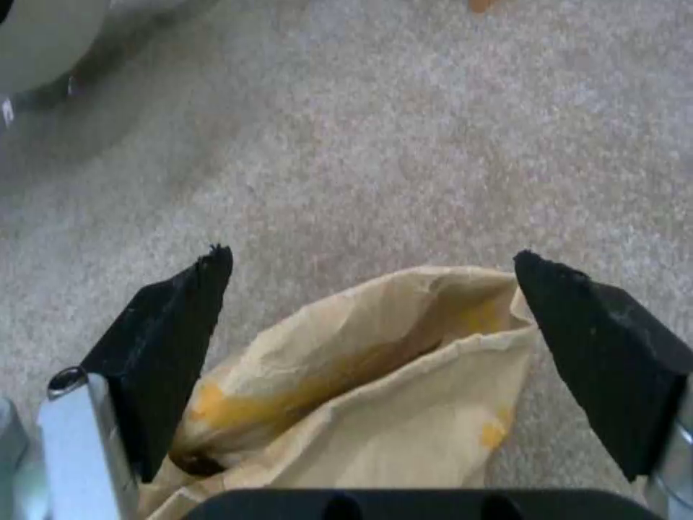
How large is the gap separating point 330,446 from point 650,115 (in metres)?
0.29

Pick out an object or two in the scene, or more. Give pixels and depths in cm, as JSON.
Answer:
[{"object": "tan paper bag", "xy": [376, 383], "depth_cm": 14.4}]

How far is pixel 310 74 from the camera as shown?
336mm

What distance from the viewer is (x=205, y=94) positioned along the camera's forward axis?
0.35m

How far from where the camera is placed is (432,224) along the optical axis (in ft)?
0.79

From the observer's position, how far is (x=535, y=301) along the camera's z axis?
4.44 inches

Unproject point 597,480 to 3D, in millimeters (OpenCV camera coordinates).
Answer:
(119, 78, 165)

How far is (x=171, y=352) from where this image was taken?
8.7cm

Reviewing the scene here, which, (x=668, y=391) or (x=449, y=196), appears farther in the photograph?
(x=449, y=196)

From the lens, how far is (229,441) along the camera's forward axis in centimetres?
15.2

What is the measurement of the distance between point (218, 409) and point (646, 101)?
1.089ft

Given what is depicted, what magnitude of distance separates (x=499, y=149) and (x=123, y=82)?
1.286 ft

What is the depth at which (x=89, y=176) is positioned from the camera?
1.060 ft

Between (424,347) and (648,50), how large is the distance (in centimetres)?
29.2

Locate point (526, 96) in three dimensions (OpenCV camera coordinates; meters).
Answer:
(0.145, -0.100, 0.282)

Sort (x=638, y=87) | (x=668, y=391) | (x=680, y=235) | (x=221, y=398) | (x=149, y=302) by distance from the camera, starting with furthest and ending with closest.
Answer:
1. (x=638, y=87)
2. (x=680, y=235)
3. (x=221, y=398)
4. (x=149, y=302)
5. (x=668, y=391)

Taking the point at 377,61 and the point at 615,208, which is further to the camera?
the point at 377,61

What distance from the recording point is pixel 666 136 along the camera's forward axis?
245 mm
